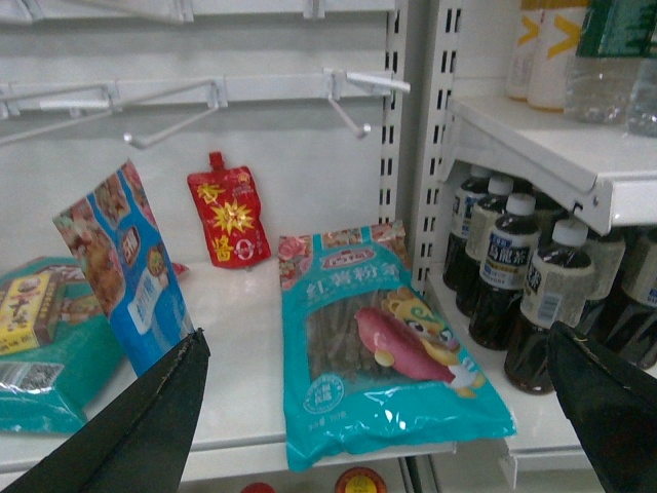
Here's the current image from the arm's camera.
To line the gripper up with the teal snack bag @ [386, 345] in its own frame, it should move 0.044 m to the right and 0.223 m down.
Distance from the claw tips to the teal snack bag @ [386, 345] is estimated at 0.331 m.
